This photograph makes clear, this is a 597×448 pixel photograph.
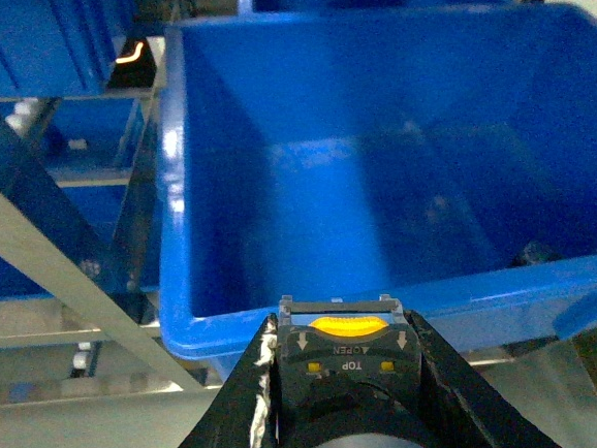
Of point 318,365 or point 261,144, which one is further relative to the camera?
point 261,144

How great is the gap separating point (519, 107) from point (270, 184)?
35.8 centimetres

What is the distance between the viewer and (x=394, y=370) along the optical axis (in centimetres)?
7.9

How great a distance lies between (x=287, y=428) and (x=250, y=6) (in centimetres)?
51.8

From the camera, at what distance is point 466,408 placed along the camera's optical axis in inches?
2.59

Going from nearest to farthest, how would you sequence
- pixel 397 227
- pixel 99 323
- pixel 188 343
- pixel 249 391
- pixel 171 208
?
pixel 249 391 < pixel 188 343 < pixel 171 208 < pixel 99 323 < pixel 397 227

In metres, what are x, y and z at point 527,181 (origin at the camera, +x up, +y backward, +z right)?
(0.056, -0.533, 0.296)

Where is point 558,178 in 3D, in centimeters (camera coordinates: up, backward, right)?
(5.8, -51.7, 32.8)

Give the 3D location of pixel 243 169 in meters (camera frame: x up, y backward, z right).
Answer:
(0.069, -0.532, -0.070)

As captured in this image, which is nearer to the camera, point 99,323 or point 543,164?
point 99,323

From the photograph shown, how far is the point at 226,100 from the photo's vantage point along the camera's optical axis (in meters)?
0.494

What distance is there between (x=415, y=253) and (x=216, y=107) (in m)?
0.287

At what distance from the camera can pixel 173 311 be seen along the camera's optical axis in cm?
22.2

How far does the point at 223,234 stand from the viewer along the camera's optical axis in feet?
1.538

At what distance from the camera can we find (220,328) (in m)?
0.217

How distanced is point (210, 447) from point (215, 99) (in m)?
0.470

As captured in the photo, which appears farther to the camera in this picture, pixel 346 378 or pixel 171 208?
pixel 171 208

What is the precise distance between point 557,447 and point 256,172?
0.491 m

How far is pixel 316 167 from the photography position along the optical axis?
0.542m

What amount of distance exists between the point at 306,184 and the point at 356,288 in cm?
15.6

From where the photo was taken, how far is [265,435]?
7.1 cm

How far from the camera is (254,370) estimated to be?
0.237 feet

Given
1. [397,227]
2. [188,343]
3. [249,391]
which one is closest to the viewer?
[249,391]
